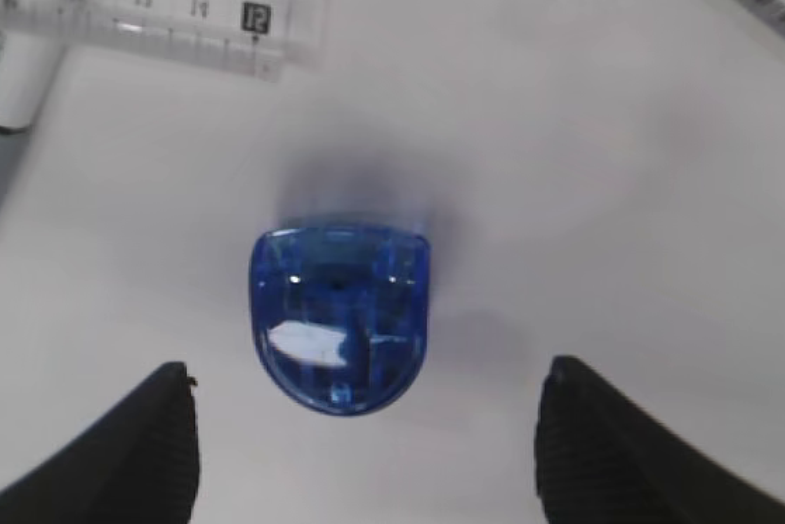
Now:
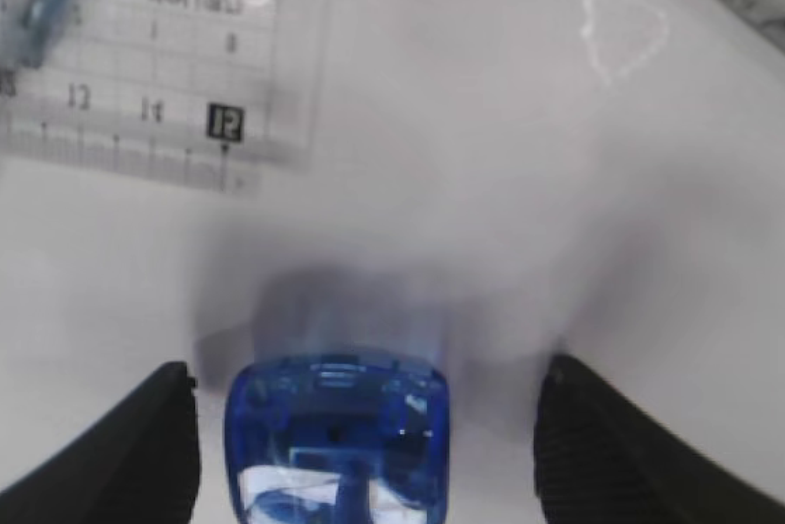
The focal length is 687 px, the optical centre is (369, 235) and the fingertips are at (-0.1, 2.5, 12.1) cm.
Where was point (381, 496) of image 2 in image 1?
[374, 334]
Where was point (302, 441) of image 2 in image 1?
[311, 289]
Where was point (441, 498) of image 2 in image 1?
[423, 336]
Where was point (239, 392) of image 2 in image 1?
[261, 251]
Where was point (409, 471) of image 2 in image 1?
[397, 313]
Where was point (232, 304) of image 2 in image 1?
[257, 184]
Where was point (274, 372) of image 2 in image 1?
[289, 235]
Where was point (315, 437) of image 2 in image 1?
[322, 288]
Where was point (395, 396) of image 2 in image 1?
[387, 250]
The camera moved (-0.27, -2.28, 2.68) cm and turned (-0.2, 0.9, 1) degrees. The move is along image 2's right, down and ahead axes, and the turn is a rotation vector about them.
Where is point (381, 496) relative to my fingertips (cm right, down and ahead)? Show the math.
In image 1: (374, 334)
Lens distortion: small
Without the rotation = (374, 334) rotated by (0.2, -0.9, -1) degrees = (365, 332)
Disparity in y = 332 - 496 = -164 px
Pixels from centre = 332 - 235 = 97 px
Depth = (focal length * move down - pixels from centre * move ahead) / disparity = (687 * (-2.28) - 97 * 2.68) / (-164) = (-1566.36 - 259.96) / (-164) = -1826.32 / (-164) = 11.1 cm
Right of the camera = (x - centre x) * depth / focal length = (381 - 369) * 11.1 / 687 = 0.2 cm
Down from the camera = (y - centre y) * depth / focal length = (496 - 235) * 11.1 / 687 = 4.2 cm
From the fingertips = (right, down, depth) - fingertips = (0.2, 4.2, 11.1) - (-0.1, 2.5, 12.1) = (0.3, 1.7, -1.0) cm
If I closed now, would that point be between the fingertips? maybe
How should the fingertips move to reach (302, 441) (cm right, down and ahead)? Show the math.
In image 1: (311, 289)
Lens distortion: small
Without the rotation = (311, 289) rotated by (0.2, -0.9, -1) degrees = (301, 288)
Disparity in y = 288 - 441 = -153 px
Pixels from centre = 288 - 235 = 53 px
Depth = (focal length * move down - pixels from centre * move ahead) / disparity = (687 * (-2.28) - 53 * 2.68) / (-153) = (-1566.36 - 142.04) / (-153) = -1708.4 / (-153) = 11.2 cm
Right of the camera = (x - centre x) * depth / focal length = (302 - 369) * 11.2 / 687 = -1.1 cm
Down from the camera = (y - centre y) * depth / focal length = (441 - 235) * 11.2 / 687 = 3.4 cm
From the fingertips = (right, down, depth) - fingertips = (-1.1, 3.4, 11.2) - (-0.1, 2.5, 12.1) = (-1.0, 0.9, -0.9) cm
If I closed now, would that point be between the fingertips? yes
